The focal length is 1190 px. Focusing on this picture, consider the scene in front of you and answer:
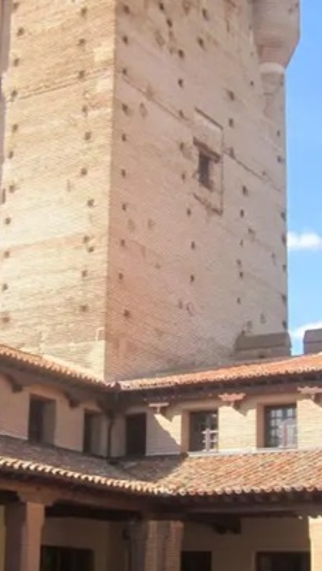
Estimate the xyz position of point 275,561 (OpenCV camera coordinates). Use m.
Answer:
(2.22, 5.34, 22.90)

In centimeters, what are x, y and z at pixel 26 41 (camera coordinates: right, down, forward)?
(-367, -663, 3229)

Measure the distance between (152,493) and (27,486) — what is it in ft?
10.0

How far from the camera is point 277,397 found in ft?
77.7

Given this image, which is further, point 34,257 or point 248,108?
point 248,108

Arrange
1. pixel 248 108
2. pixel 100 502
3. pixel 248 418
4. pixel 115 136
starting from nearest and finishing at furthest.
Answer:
pixel 100 502
pixel 248 418
pixel 115 136
pixel 248 108

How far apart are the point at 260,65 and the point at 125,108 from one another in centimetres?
853

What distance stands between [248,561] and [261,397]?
3.25 m

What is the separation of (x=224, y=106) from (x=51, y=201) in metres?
7.38

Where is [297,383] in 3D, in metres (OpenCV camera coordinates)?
(2.66, 1.92, 23.37)

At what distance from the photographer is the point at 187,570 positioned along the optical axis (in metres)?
23.9

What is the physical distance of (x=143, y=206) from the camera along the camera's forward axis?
30550 mm

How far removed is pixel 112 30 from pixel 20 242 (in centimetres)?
591

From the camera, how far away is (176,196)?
32.1 m

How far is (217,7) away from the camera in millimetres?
35264

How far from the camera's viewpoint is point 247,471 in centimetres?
2196

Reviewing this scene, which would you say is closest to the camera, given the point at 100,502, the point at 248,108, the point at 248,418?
the point at 100,502

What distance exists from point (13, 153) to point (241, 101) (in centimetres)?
809

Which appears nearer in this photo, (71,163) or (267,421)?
(267,421)

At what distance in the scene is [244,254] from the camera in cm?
3514

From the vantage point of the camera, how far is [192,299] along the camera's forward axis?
3205 cm

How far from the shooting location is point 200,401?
2464cm

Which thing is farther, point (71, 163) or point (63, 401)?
point (71, 163)
